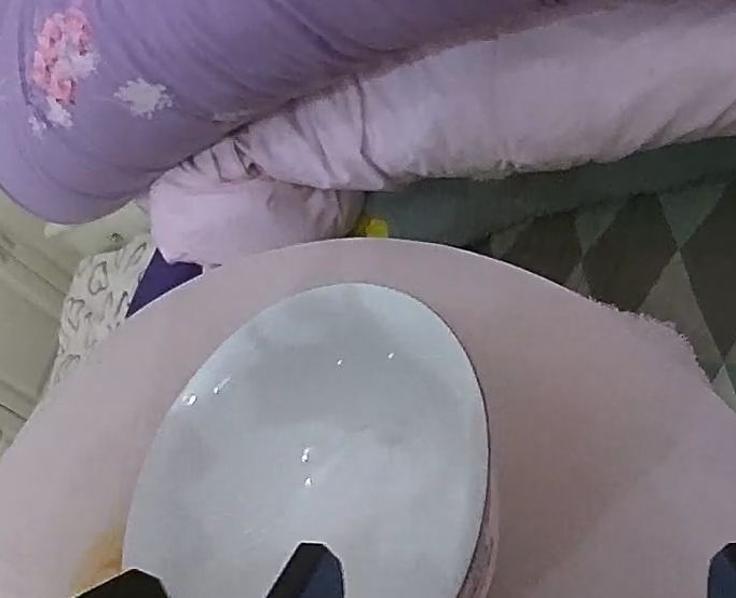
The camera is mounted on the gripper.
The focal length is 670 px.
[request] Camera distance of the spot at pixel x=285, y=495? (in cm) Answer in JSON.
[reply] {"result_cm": 17.9}
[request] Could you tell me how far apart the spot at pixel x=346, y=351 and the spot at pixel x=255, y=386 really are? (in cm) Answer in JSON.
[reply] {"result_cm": 3.2}
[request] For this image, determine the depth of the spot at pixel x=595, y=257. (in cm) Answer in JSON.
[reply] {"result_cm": 61.3}
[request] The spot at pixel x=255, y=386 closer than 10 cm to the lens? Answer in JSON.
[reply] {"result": false}
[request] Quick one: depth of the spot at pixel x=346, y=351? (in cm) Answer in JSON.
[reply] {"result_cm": 17.3}
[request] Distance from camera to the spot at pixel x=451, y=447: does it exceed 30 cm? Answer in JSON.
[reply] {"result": false}
